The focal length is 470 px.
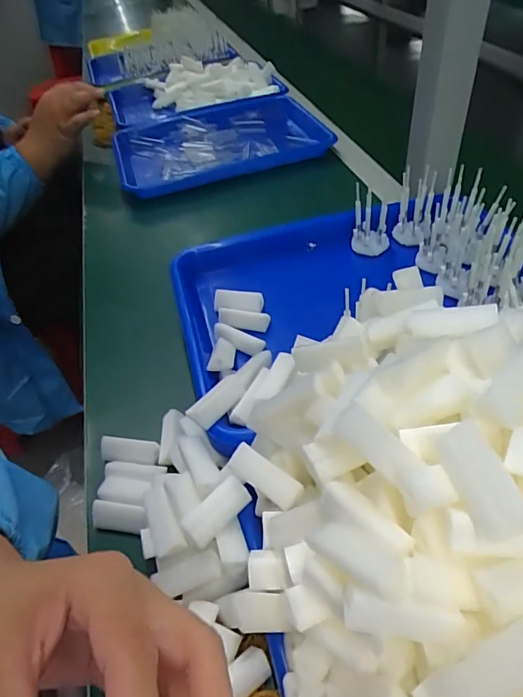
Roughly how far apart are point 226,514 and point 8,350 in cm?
81.2

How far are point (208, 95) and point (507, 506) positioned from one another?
0.962 meters

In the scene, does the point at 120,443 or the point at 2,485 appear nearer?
the point at 2,485

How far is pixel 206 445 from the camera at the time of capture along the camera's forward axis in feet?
1.095

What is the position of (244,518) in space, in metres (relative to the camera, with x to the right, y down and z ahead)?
(-0.011, 0.110, 0.302)

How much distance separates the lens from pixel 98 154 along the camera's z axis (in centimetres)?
89.6

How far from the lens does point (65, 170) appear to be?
2.781ft

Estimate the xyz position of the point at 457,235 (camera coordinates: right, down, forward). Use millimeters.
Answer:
(193, -111, 458)

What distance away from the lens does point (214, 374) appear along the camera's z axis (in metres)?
0.372

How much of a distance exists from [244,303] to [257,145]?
0.434 metres

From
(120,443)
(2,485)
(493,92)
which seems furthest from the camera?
(493,92)

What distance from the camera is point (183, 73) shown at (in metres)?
1.035

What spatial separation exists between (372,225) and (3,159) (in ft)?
2.130

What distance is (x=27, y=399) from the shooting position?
3.525 feet

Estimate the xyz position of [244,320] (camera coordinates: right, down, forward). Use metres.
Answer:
(-0.016, -0.026, 0.425)

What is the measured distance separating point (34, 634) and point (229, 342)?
0.869 ft

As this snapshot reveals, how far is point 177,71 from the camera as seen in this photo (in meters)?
1.066

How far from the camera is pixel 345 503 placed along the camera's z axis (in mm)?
222

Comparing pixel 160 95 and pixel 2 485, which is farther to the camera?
pixel 160 95

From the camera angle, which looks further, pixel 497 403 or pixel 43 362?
pixel 43 362

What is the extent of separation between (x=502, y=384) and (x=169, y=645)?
0.588 feet

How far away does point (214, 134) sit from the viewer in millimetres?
805

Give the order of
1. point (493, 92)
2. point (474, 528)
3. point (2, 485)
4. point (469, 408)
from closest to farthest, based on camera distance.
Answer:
point (474, 528) < point (469, 408) < point (2, 485) < point (493, 92)
